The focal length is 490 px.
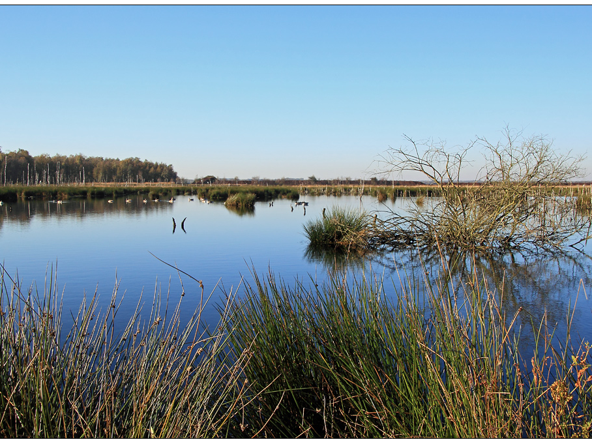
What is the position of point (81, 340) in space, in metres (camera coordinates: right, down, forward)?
(-1.00, 0.55, 2.30)

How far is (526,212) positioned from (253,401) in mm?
9430

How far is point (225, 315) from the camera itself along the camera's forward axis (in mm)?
2608

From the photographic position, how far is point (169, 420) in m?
2.07

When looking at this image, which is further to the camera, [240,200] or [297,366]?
[240,200]

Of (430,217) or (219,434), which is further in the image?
(430,217)

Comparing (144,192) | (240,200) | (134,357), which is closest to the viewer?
(134,357)

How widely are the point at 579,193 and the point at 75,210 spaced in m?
22.3

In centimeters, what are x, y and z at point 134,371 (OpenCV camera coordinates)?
(-73, 68, 224)

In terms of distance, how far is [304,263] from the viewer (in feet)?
32.8

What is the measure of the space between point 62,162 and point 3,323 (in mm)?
58656

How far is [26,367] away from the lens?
7.08 ft

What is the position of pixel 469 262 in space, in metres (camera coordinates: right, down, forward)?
(3.54, 0.83, 10.07)

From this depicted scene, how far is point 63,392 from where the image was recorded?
6.90 feet

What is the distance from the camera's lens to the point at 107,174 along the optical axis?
219 ft

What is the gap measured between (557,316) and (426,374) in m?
4.38

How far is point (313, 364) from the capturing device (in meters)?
2.88

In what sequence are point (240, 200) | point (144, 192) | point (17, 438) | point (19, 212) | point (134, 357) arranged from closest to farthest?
point (17, 438)
point (134, 357)
point (19, 212)
point (240, 200)
point (144, 192)

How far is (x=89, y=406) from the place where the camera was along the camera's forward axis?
7.07 feet

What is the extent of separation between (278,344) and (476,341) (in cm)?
118

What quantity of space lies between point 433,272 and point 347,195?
1529 inches

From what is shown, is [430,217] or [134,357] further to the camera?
[430,217]

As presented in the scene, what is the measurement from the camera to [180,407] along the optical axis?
6.89 ft
